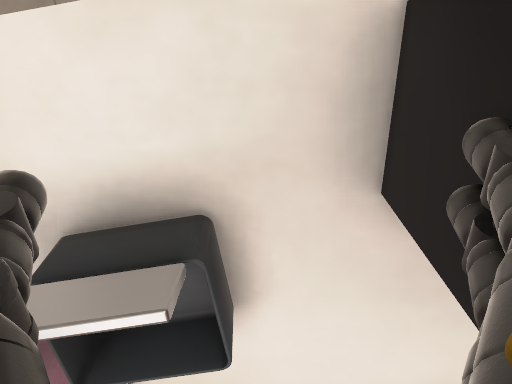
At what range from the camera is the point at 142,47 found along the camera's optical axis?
243 millimetres

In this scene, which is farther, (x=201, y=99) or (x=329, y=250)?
(x=329, y=250)

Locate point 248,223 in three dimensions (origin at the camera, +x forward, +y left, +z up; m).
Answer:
(0.300, 0.006, -0.024)

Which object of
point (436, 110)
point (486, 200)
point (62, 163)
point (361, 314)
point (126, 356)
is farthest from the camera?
point (361, 314)

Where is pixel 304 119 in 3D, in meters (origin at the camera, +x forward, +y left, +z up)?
(0.266, -0.033, 0.049)

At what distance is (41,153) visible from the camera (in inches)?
10.67

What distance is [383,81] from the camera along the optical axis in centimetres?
25.7

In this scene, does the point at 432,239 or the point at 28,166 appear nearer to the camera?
the point at 432,239

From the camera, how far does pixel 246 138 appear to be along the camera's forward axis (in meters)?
0.271

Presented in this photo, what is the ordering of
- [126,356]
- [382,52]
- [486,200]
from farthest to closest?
[126,356] > [382,52] > [486,200]

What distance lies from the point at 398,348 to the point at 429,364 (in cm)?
4.0

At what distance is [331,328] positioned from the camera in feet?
1.150

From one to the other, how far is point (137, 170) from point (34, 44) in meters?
0.098

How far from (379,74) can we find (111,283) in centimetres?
20.8

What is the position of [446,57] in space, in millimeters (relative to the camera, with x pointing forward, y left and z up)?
(190, -92, 65)

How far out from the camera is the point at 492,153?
102mm

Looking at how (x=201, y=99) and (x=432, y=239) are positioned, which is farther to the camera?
(x=201, y=99)

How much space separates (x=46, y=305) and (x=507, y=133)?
21.9 centimetres

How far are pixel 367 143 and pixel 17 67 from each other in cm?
23.3

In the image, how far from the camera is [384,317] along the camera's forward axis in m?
0.347

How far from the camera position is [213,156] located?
276 millimetres

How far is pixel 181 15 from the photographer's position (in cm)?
23.6

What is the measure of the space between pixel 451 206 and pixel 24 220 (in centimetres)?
12.9
